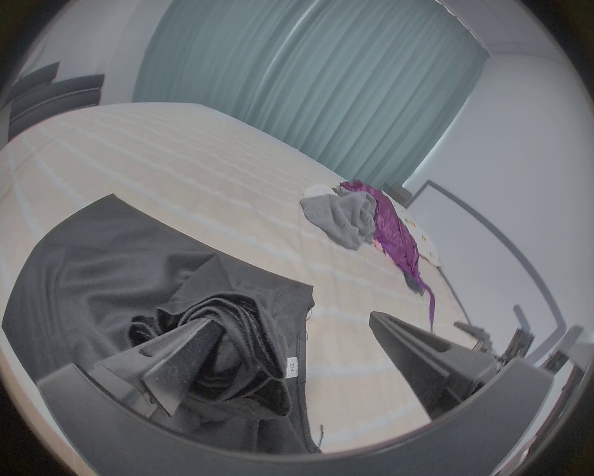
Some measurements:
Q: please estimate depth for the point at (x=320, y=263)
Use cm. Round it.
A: The point at (x=320, y=263) sits about 27 centimetres away.
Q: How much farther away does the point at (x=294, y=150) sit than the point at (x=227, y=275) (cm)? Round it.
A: The point at (x=294, y=150) is 90 centimetres farther back.
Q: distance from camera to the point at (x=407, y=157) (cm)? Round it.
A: Roughly 131 centimetres.
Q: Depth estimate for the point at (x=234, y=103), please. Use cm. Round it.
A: Estimated at 114 centimetres.
